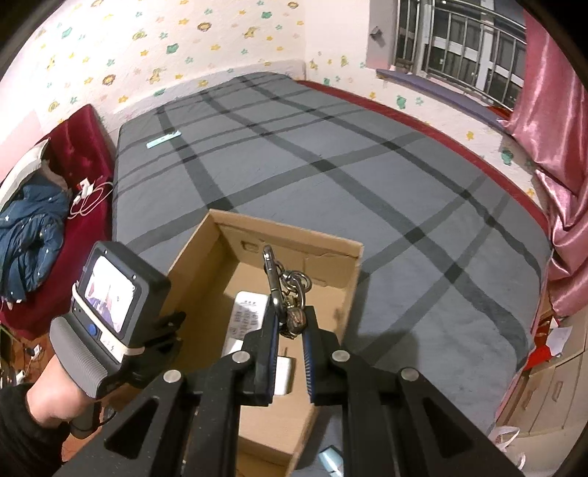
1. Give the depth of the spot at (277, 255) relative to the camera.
Approx. 0.335 m.
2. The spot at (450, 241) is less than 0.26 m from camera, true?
Nope.
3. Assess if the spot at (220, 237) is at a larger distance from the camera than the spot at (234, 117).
Nope.
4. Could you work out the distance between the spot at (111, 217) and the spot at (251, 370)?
Approx. 1.157 m.
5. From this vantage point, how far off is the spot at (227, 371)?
Approx. 0.066 m.
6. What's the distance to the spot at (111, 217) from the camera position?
Approx. 0.828 m.
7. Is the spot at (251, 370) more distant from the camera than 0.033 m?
Yep.
